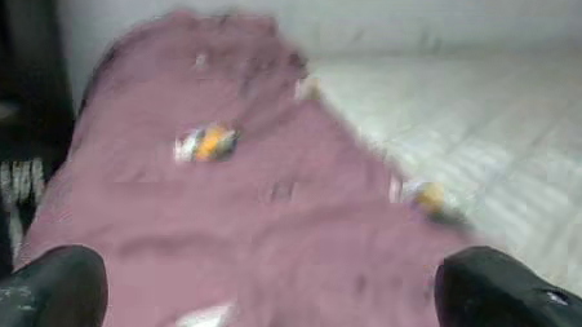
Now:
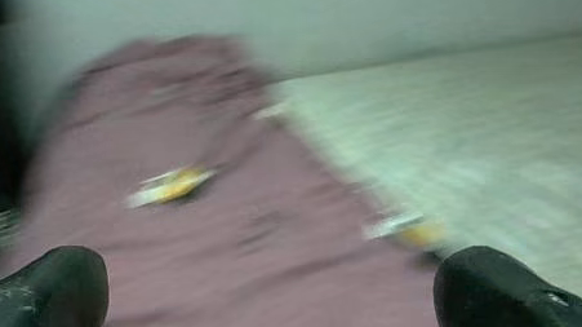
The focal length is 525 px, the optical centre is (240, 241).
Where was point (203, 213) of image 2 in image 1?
[232, 168]
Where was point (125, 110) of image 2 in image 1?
[165, 75]
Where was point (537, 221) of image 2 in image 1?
[538, 201]
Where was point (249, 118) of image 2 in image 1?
[282, 91]
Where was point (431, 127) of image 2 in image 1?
[453, 114]
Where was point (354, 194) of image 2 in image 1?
[375, 164]
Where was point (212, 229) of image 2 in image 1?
[240, 181]
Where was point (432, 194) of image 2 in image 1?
[445, 171]
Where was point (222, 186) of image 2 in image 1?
[252, 147]
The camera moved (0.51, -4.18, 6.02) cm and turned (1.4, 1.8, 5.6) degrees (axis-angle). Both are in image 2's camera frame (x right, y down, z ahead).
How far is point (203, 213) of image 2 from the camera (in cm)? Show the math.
In image 1: (232, 168)
Lens distortion: small
Without the rotation = (232, 168) rotated by (-1.4, -1.8, -5.6) degrees = (209, 183)
Disparity in y = 183 - 213 = -30 px
Pixels from centre = 183 - 241 = -58 px
Depth = (focal length × move down - pixels from centre × move ahead) / disparity = (525 × (-4.18) - (-58) × 6.02) / (-30) = (-2194.5 - (-349.16)) / (-30) = -1845.34 / (-30) = 61.5 cm
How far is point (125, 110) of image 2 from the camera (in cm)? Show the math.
In image 1: (165, 75)
Lens distortion: small
Without the rotation = (165, 75) rotated by (-1.4, -1.8, -5.6) degrees = (133, 97)
Disparity in y = 97 - 110 = -13 px
Pixels from centre = 97 - 241 = -144 px
Depth = (focal length × move down - pixels from centre × move ahead) / disparity = (525 × (-4.18) - (-144) × 6.02) / (-13) = (-2194.5 - (-866.88)) / (-13) = -1327.62 / (-13) = 102.1 cm
